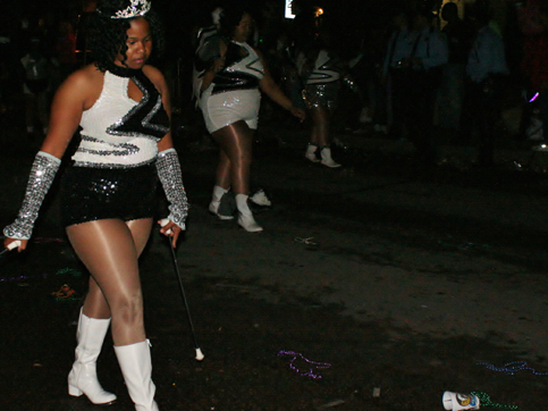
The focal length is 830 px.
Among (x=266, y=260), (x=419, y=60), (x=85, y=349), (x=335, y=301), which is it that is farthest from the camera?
(x=419, y=60)

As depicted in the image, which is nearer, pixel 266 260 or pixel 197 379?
pixel 197 379

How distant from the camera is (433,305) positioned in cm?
554

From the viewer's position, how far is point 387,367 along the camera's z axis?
178 inches

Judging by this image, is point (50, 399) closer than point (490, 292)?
Yes

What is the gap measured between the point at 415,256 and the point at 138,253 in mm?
3440

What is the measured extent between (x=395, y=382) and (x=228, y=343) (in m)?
1.04

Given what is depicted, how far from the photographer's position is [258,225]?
25.5 ft

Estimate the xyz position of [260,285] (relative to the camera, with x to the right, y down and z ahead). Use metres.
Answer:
(-0.10, 0.58, 5.99)

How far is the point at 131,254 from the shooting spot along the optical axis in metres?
3.67

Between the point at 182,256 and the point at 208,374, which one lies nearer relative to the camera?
the point at 208,374

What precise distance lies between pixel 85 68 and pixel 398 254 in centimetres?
382

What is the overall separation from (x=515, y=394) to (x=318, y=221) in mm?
4041

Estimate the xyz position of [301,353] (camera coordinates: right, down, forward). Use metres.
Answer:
(0.15, 0.84, 4.70)

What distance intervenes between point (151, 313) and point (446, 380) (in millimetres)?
1985

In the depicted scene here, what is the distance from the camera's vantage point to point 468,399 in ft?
13.2

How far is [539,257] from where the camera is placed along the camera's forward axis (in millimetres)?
6805

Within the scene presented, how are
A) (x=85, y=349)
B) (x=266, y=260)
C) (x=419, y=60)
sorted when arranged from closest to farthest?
1. (x=85, y=349)
2. (x=266, y=260)
3. (x=419, y=60)

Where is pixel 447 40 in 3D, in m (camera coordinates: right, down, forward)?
(2.83, -2.70, 13.61)

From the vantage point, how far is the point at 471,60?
12014mm

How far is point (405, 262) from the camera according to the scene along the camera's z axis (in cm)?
661

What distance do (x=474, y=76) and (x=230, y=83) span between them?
5760mm

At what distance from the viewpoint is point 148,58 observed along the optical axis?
149 inches
